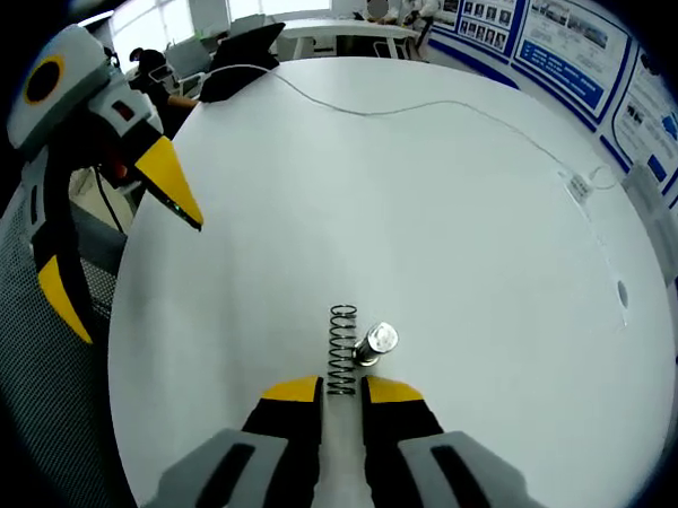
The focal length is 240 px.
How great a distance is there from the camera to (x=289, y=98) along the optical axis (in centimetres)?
30.1

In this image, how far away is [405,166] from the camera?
0.215 m

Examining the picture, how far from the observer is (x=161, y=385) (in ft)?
0.372

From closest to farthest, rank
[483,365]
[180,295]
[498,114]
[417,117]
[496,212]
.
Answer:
[483,365] < [180,295] < [496,212] < [417,117] < [498,114]

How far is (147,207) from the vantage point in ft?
0.645

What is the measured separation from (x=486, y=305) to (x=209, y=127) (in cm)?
38.8

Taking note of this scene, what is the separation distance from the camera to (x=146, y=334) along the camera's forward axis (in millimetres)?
131

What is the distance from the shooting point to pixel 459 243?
17.1cm

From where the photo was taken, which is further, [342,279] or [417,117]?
[417,117]

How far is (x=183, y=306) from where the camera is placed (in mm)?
144

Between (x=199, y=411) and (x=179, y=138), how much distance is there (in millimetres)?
350

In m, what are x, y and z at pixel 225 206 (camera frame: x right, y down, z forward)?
(-0.099, -0.043, 0.190)

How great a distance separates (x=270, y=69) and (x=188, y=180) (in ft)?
1.301

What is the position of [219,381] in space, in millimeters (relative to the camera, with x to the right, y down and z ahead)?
(-75, 78, 120)

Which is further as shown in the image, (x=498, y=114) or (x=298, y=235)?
(x=498, y=114)

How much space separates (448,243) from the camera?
0.171 metres

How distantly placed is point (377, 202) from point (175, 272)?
0.174 metres

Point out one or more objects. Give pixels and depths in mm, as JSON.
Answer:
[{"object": "spring", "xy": [341, 346], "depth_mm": 133}, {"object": "pin", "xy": [374, 341], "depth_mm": 80}]
